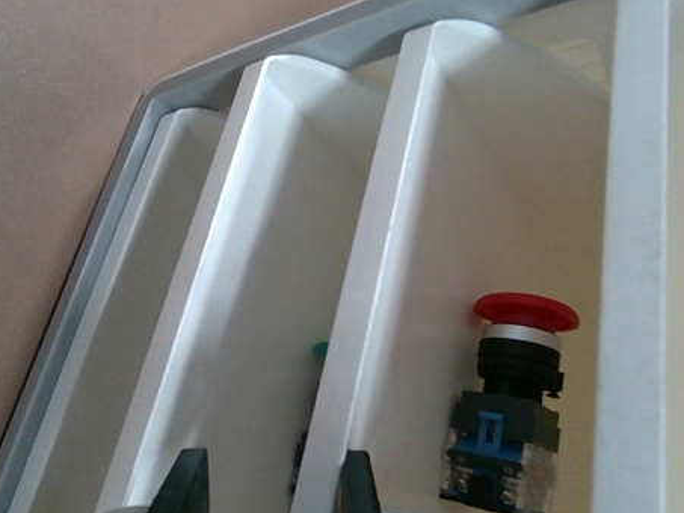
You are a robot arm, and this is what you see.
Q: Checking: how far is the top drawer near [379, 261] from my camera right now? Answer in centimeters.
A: Approx. 17.4cm
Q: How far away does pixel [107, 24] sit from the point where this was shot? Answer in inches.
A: Approx. 10.7in
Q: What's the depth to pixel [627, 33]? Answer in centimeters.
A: Approx. 15.0cm
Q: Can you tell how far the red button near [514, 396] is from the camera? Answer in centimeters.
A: Approx. 22.1cm
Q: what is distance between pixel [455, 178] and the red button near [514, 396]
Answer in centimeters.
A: Approx. 8.4cm
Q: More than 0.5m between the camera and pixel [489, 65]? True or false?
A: False
